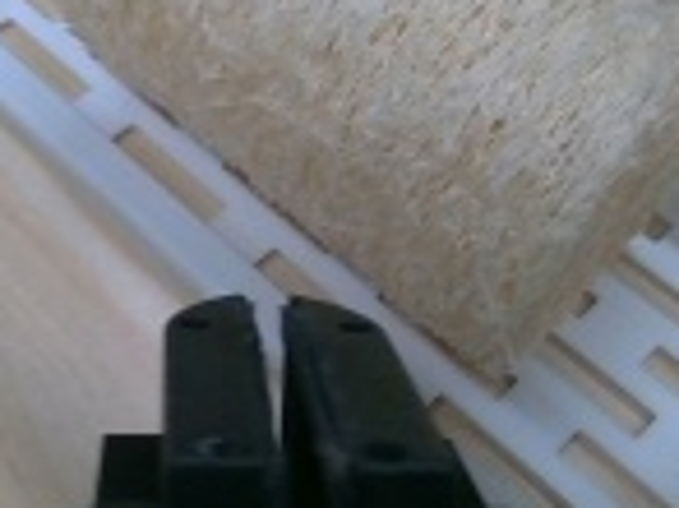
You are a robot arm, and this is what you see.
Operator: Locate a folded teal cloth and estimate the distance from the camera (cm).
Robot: This image doesn't seem to have a folded teal cloth in it.
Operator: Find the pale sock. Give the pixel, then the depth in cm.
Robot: This image doesn't seem to have a pale sock in it.
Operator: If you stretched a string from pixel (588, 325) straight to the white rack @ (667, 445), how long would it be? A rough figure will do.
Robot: 2 centimeters.
